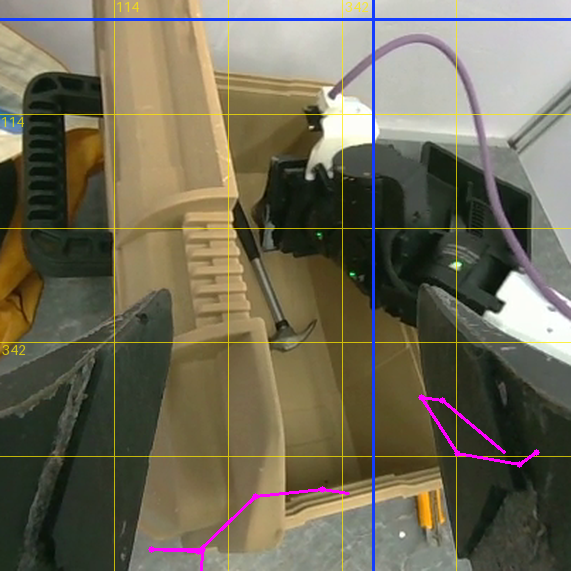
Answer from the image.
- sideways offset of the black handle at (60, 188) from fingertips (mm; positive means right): -138
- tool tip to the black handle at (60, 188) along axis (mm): 146
